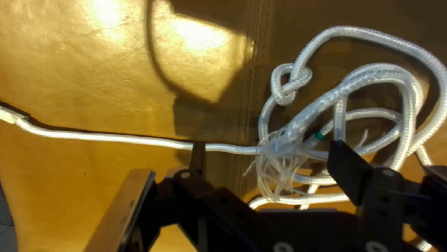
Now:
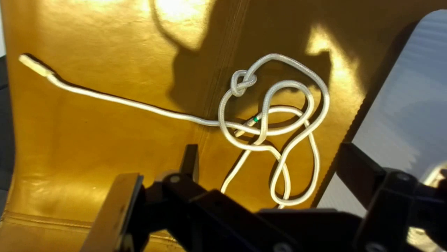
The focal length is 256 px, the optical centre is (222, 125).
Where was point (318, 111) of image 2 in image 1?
[428, 108]
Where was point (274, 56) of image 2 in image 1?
[335, 30]
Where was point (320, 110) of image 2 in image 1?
[431, 105]
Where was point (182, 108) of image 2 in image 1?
[207, 136]
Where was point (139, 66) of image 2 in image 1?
[135, 86]
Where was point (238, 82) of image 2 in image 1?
[282, 82]
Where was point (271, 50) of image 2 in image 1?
[331, 21]
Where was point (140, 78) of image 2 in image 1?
[140, 103]
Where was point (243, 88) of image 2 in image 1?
[292, 91]
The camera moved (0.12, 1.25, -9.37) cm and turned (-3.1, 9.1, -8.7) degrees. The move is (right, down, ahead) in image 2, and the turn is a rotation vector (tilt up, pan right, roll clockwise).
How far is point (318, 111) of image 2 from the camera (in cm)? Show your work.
In image 1: (428, 108)
Lens distortion: small
Without the rotation = (428, 108) rotated by (3.1, -9.1, 8.7) degrees = (370, 122)
Disparity in x = 370 - 318 = 52 px
Pixels from centre = 370 - 222 = 148 px
Depth = (focal length * move right - pixels from centre * move ahead) / disparity = (256 * 0.12 - 148 * (-9.37)) / 52 = (30.72 - (-1386.76)) / 52 = 1417.48 / 52 = 27.3 cm
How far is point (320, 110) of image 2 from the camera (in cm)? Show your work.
In image 1: (431, 105)
Lens distortion: small
Without the rotation = (431, 105) rotated by (3.1, -9.1, 8.7) degrees = (373, 120)
Disparity in x = 373 - 320 = 53 px
Pixels from centre = 373 - 222 = 151 px
Depth = (focal length * move right - pixels from centre * move ahead) / disparity = (256 * 0.12 - 151 * (-9.37)) / 53 = (30.72 - (-1414.87)) / 53 = 1445.59 / 53 = 27.3 cm
